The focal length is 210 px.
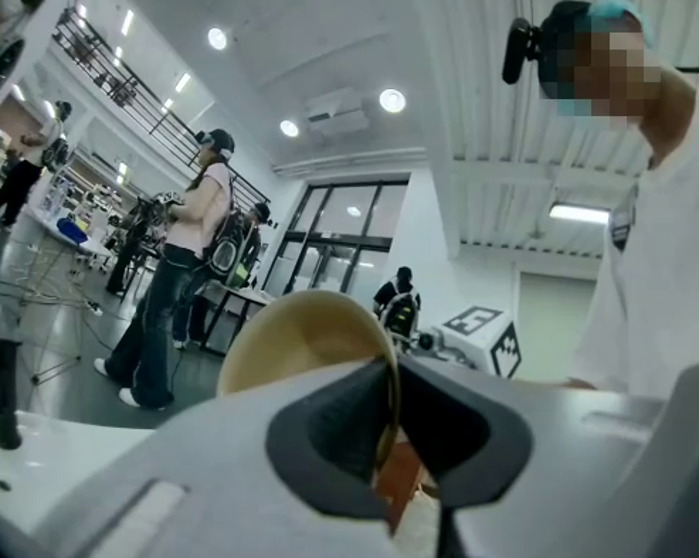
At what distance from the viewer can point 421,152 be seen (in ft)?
13.833

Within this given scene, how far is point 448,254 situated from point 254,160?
21.031ft

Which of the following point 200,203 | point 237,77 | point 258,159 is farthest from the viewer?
point 258,159

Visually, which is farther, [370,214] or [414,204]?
[370,214]

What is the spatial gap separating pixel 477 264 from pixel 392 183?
3.215 metres

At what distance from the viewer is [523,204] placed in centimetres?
198.4

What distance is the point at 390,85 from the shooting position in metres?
3.382

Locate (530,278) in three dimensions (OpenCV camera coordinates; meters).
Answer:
(3.040, 0.065, 2.864)

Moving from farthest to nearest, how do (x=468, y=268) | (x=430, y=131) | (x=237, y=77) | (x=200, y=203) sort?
(x=237, y=77) → (x=468, y=268) → (x=430, y=131) → (x=200, y=203)

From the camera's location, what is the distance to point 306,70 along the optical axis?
3682 millimetres

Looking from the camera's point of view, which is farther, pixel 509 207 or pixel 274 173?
pixel 274 173

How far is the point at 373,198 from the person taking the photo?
17.377 ft

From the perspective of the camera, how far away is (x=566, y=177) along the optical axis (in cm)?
126.3

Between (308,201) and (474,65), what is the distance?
6003mm

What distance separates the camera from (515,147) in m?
1.386

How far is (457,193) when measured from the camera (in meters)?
2.151

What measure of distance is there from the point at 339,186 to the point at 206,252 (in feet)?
18.588

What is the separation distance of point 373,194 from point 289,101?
11.550 ft

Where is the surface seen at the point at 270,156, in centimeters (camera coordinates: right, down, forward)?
(-282.6, -406.8, 652.3)

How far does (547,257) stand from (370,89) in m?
4.977

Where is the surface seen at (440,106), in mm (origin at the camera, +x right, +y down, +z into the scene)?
(628, -1263, 1179)

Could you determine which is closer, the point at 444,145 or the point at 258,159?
the point at 444,145

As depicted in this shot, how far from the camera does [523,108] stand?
101.2 centimetres
